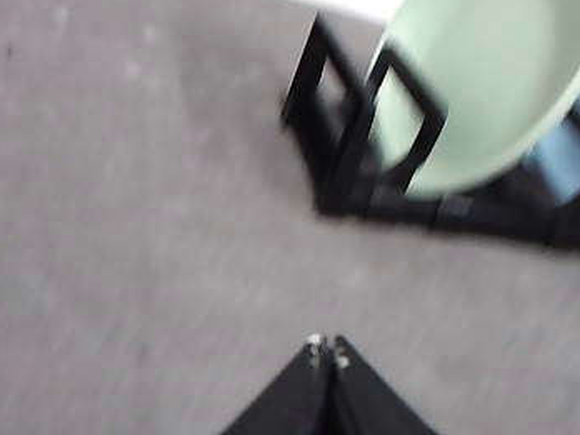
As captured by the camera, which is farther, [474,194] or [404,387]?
[474,194]

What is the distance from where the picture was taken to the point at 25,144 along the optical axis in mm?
408

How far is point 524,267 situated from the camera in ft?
1.56

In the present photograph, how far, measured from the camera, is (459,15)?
0.52 m

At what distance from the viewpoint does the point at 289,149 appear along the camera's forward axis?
50.7 cm

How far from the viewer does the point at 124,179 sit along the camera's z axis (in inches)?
16.18

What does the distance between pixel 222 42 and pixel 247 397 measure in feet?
1.25

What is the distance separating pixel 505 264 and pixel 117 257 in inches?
9.64

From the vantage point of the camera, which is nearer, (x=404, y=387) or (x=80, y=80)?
(x=404, y=387)

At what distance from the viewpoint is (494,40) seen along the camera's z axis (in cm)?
49.1

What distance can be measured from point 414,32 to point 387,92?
52 mm

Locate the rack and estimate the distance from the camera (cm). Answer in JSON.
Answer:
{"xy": [517, 217], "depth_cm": 49.4}

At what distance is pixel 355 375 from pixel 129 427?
0.19m

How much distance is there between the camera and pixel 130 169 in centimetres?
42.1

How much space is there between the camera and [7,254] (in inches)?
13.18

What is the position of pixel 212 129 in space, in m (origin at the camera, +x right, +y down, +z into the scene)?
(-0.050, -0.057, 0.492)

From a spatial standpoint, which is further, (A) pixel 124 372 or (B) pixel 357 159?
(B) pixel 357 159

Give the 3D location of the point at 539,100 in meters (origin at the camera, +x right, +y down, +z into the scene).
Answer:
(0.144, -0.068, 0.431)
